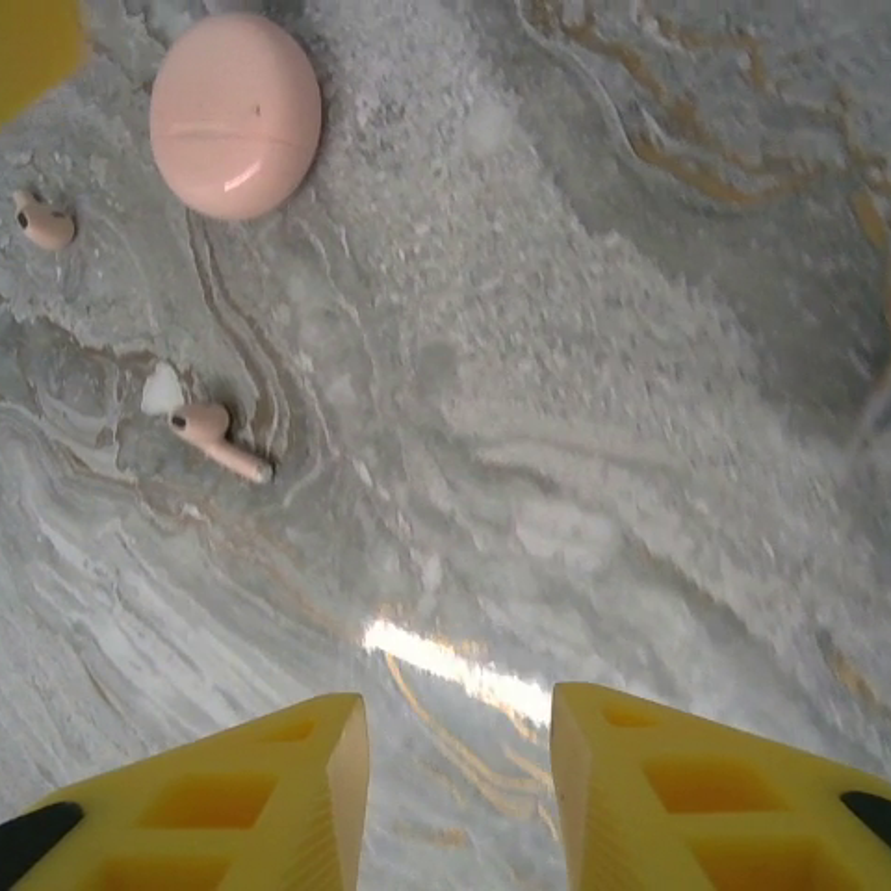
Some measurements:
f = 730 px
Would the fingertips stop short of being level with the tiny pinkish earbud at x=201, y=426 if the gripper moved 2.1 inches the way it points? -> Yes
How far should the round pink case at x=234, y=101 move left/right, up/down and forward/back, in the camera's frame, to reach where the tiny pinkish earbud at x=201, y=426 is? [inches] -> 0.7 left, 3.0 down, 1.2 forward
